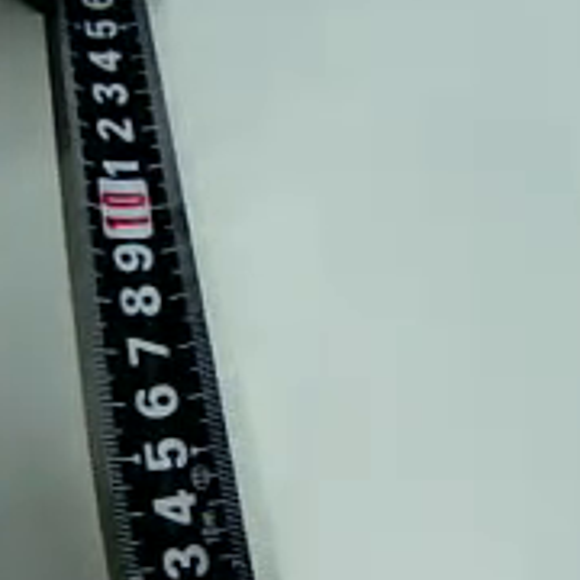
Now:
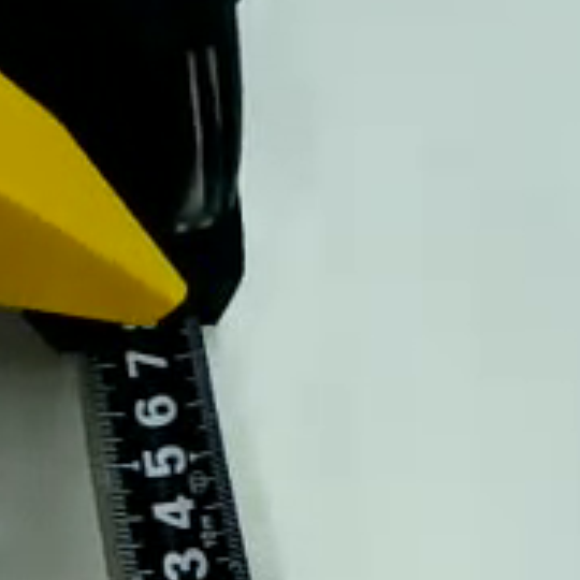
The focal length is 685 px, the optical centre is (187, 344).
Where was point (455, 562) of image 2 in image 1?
[382, 157]
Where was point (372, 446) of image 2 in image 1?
[299, 67]
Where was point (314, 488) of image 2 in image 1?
[250, 93]
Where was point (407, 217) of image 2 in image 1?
out of view
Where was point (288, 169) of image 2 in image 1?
out of view
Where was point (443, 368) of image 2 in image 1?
[359, 21]
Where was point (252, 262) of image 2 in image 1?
out of view
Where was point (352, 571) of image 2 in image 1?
[288, 156]
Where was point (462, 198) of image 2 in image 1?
out of view
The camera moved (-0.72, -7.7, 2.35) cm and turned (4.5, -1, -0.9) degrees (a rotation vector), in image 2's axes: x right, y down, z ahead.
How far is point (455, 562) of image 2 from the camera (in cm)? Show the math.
Match in image 1: (382, 157)
Lens distortion: too large to triangulate
Depth ~ 13.1 cm
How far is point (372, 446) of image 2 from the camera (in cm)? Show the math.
Match in image 1: (299, 67)
Lens distortion: too large to triangulate
Depth ~ 13.9 cm
